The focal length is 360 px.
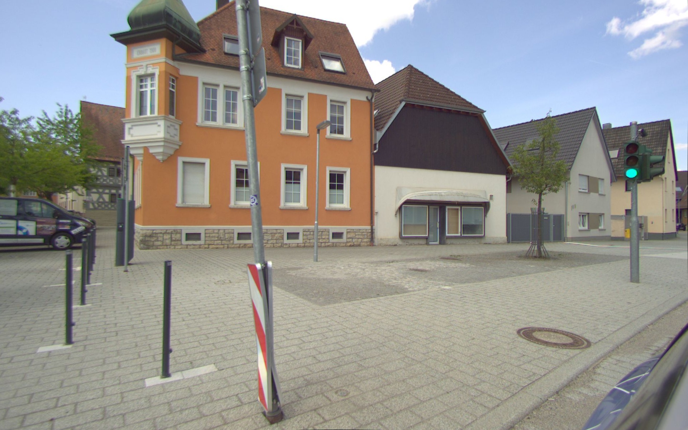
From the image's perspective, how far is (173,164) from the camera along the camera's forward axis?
14.7m

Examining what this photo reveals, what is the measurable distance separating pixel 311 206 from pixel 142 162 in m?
7.26

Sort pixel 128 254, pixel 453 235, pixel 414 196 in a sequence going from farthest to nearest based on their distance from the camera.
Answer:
1. pixel 453 235
2. pixel 414 196
3. pixel 128 254

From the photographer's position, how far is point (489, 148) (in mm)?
20763

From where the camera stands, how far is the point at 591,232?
2475 centimetres

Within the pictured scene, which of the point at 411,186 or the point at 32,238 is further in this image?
the point at 411,186

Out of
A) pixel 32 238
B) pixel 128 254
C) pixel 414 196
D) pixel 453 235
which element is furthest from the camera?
pixel 453 235

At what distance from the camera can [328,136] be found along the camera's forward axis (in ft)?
56.1

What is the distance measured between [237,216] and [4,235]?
8.02m

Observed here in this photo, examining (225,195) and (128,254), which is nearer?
(128,254)

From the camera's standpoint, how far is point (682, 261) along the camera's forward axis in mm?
11531

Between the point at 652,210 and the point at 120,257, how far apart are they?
38.5 meters

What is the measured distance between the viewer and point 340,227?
56.6 ft

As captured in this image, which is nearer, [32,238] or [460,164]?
[32,238]

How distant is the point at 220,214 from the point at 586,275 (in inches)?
515

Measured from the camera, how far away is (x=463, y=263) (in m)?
10.8

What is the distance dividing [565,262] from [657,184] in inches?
1090

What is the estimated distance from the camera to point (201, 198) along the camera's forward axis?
49.9ft

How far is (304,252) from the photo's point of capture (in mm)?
13650

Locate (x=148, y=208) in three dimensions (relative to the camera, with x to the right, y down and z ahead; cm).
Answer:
(-772, -8, 1436)

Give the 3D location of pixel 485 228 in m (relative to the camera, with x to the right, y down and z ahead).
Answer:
(8.61, 0.97, 20.99)

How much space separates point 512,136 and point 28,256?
101 ft

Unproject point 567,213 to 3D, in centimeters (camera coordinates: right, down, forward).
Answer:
(1508, 15, 2351)
